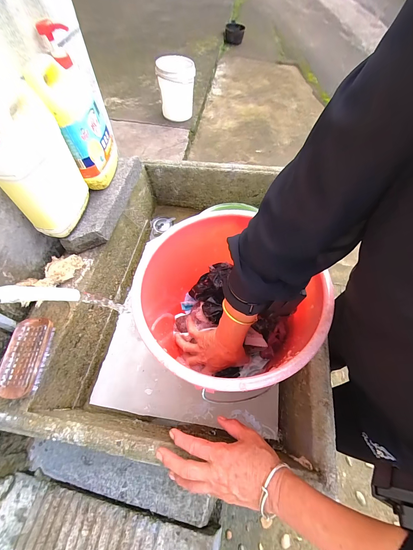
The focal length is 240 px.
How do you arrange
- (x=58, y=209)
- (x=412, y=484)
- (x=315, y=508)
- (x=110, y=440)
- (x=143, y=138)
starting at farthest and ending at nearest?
(x=143, y=138) > (x=58, y=209) > (x=110, y=440) > (x=315, y=508) > (x=412, y=484)

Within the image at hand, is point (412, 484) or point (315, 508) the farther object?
point (315, 508)

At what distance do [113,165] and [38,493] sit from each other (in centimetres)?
68.0

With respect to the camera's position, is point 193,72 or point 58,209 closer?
point 58,209

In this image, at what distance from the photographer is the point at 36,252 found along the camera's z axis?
1.645 ft

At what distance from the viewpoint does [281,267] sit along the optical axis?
0.272m

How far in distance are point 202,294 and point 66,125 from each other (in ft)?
1.325

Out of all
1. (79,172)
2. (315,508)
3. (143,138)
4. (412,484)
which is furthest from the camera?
(143,138)

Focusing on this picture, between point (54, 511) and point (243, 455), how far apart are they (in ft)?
1.178

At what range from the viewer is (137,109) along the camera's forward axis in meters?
2.394

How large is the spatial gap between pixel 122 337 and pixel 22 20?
2.005ft

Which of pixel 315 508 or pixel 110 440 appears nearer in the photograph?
pixel 315 508

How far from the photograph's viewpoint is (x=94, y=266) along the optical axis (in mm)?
521

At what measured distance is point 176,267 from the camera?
0.505 meters

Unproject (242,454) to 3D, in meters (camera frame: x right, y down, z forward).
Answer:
(0.046, 0.234, 0.298)

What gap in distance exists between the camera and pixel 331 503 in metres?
0.239

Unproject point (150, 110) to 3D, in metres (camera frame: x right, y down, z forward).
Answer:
(-0.544, -1.585, 2.384)

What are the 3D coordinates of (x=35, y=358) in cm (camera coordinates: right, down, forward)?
(-28.2, 14.0, 38.6)

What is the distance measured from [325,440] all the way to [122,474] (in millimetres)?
346

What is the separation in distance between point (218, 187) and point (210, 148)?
1.622 meters

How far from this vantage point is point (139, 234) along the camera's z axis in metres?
0.715

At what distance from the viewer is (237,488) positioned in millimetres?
287

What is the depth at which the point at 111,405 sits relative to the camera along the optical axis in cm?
50.4
